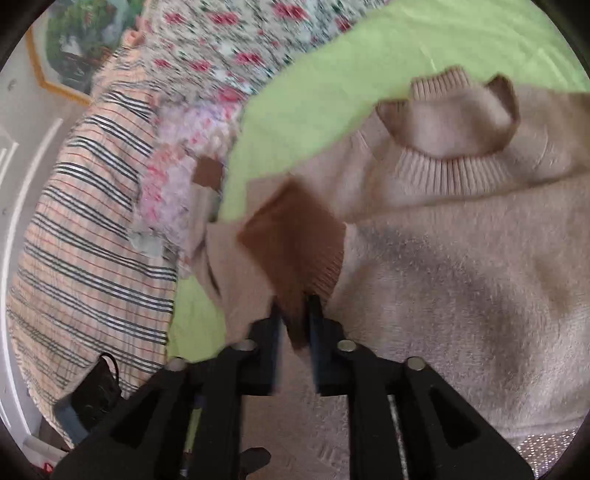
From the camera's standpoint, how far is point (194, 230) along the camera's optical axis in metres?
0.491

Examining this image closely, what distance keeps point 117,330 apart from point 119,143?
19.19 inches

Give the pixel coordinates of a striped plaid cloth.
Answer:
[84, 222]

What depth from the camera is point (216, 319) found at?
1.053ft

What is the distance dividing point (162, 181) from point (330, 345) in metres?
0.547

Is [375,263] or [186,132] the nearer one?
[375,263]

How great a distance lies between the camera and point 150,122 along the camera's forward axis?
1.559 feet

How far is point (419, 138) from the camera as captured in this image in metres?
0.128

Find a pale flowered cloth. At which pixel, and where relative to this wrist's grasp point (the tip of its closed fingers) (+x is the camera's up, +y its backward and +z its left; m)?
(177,177), offset (0.193, -0.340, 0.274)

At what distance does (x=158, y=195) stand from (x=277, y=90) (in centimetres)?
36.6

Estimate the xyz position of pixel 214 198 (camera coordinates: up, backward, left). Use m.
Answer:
(0.099, -0.466, 0.170)

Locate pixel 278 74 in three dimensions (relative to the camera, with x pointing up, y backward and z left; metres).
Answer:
(0.294, -0.314, 0.025)

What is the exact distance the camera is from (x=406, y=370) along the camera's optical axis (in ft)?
0.203

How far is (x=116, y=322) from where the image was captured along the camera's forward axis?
411 millimetres

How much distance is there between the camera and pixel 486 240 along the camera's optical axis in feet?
0.304

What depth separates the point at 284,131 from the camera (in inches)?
11.34

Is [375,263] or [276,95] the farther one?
[276,95]

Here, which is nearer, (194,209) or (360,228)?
(360,228)

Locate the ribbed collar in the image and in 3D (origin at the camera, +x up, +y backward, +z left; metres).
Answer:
(454, 163), at (0.052, -0.112, -0.103)

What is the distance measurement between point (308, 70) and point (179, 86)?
1.037 feet
